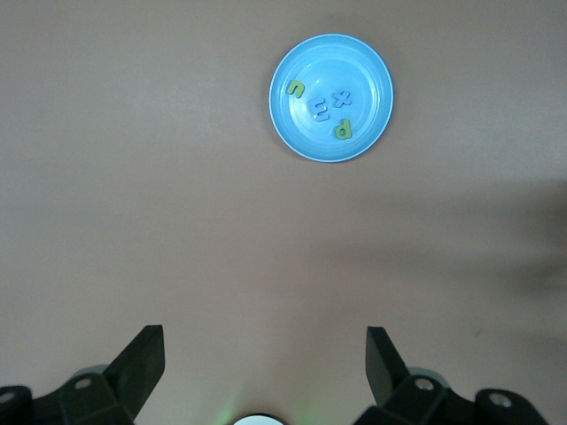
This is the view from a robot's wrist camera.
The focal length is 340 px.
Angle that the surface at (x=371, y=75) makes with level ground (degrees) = 24°
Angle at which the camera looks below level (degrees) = 78°
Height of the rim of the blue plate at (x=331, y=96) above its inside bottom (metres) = 0.016 m
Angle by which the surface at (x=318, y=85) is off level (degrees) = 1°
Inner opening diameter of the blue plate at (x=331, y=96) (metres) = 0.187 m
